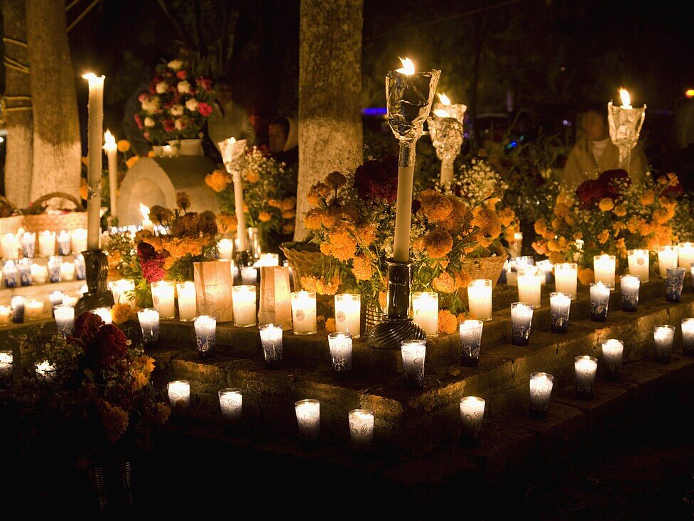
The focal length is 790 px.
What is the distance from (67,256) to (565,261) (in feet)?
15.0

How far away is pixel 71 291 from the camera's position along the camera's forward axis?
7.21 meters

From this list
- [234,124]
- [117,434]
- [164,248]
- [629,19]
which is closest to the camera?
[117,434]

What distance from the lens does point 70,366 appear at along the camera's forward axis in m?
3.51

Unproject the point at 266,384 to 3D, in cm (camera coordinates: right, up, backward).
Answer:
(-40, -61, -392)

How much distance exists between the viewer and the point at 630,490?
3737mm

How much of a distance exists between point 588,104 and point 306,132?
1011cm

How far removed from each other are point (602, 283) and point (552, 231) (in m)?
1.11

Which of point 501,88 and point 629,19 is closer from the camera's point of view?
point 629,19

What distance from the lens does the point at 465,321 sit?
3895 mm

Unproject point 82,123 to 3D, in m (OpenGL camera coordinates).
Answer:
(-5.28, 2.73, -15.85)

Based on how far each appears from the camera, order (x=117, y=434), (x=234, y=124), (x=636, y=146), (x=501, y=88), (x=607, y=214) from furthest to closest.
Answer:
(x=501, y=88) → (x=234, y=124) → (x=636, y=146) → (x=607, y=214) → (x=117, y=434)

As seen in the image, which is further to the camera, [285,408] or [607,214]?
[607,214]

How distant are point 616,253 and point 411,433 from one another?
303 centimetres

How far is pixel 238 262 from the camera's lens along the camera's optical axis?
6.06m

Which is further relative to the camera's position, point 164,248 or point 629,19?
point 629,19

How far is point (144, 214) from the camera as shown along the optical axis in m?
5.64

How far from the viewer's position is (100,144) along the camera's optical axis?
485 centimetres

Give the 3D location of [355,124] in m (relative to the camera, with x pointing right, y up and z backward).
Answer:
(0.07, 1.05, -6.07)

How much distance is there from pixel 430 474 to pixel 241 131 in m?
6.33

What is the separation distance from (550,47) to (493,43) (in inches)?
55.0

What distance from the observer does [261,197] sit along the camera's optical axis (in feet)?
25.1

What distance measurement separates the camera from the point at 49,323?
6481 millimetres
